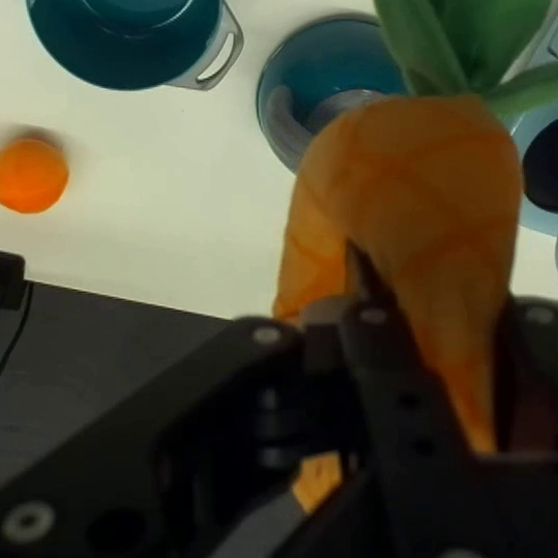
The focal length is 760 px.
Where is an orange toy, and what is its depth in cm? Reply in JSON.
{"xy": [24, 168], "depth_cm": 54.5}
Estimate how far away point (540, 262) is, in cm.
64.4
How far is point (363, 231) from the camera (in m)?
0.151
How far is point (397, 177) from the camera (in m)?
0.151
